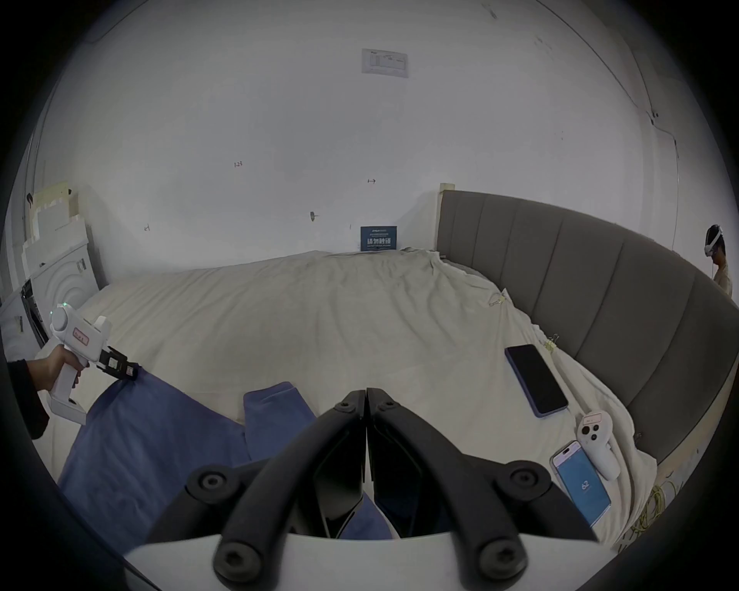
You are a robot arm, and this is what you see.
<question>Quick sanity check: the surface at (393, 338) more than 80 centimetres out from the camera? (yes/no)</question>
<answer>No.</answer>
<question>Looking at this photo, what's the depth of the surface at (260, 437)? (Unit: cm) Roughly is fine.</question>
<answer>24</answer>
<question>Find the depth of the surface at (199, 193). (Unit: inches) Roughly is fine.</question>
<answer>30</answer>
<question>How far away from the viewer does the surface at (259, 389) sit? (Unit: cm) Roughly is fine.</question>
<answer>31</answer>
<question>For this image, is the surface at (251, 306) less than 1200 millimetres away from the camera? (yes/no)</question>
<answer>Yes.</answer>
